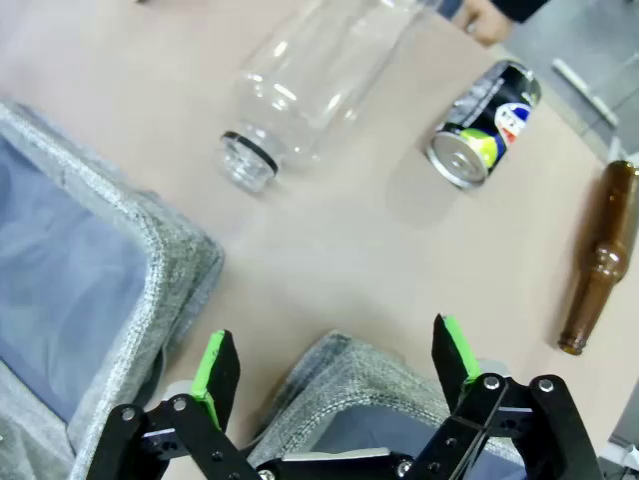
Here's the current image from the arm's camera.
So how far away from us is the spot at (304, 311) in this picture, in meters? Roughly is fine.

Approximately 0.25m

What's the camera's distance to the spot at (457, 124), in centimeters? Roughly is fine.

Approximately 23cm

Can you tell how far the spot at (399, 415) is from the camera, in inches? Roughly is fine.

Approximately 10in

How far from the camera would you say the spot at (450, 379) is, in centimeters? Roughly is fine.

Approximately 12cm

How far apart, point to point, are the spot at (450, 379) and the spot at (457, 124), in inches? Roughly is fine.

Approximately 7in

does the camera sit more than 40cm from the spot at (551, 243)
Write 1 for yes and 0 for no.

0

